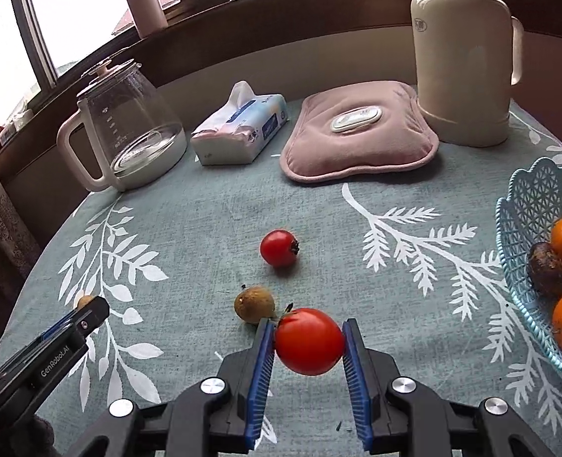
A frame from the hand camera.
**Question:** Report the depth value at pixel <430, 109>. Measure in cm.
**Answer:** Somewhere near 31.5 centimetres.

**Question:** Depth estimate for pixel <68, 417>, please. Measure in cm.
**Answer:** It's roughly 18.1 centimetres from the lens.

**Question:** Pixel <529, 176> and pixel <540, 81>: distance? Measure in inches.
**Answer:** Approximately 21.1 inches.

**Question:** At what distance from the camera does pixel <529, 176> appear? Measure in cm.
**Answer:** 17.2 centimetres, roughly.

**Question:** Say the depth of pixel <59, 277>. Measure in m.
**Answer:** Pixel <59, 277> sits about 0.331 metres away.

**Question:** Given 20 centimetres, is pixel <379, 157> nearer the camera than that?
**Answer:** no

